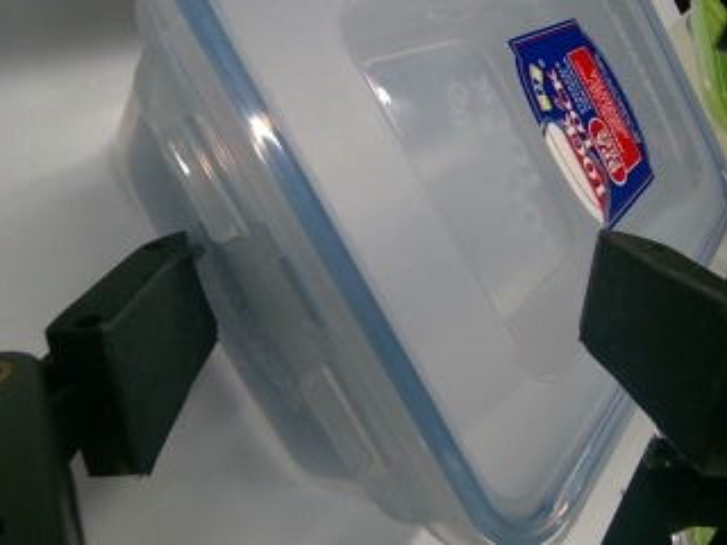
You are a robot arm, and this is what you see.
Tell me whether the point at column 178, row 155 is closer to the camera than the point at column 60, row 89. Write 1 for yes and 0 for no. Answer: 1
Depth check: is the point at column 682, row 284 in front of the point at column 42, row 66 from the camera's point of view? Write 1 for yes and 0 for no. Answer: 1
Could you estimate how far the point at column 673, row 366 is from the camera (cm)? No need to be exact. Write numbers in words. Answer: nine centimetres
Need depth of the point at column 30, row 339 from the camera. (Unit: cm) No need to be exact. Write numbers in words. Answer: eleven centimetres
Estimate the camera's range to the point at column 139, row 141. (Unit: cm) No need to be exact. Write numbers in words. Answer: twelve centimetres
